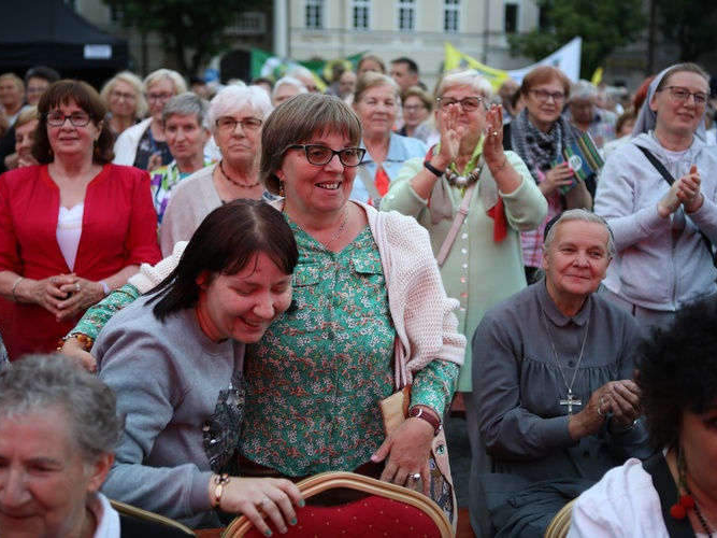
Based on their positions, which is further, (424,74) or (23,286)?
(424,74)

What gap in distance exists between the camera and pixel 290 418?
2.84m

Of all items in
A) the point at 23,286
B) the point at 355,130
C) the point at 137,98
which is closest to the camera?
the point at 355,130

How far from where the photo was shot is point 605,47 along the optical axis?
44944mm

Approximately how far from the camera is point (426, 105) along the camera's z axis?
32.4 ft

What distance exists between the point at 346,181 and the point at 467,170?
1.91 m

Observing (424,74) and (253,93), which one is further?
(424,74)

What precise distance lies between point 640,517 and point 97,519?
1.33 metres

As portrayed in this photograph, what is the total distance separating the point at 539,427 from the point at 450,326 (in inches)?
23.1

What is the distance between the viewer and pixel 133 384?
2.40m

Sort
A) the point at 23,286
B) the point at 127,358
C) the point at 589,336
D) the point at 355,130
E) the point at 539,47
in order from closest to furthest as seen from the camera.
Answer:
the point at 127,358 → the point at 355,130 → the point at 589,336 → the point at 23,286 → the point at 539,47

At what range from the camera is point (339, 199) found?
289 centimetres

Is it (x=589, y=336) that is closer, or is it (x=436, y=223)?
(x=589, y=336)

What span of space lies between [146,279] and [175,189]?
1.94 metres

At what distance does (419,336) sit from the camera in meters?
2.94

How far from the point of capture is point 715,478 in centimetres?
209

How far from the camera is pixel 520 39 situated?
48523 mm

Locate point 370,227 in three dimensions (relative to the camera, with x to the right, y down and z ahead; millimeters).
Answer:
(40, -141, 3014)

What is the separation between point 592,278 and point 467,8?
5124cm

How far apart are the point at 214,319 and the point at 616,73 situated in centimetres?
5231

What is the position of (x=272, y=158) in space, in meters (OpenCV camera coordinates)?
(-0.29, -0.37, 2.97)

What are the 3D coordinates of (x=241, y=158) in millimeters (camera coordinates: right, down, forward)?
(-632, -594, 4774)

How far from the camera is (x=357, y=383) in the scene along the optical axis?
2858 millimetres
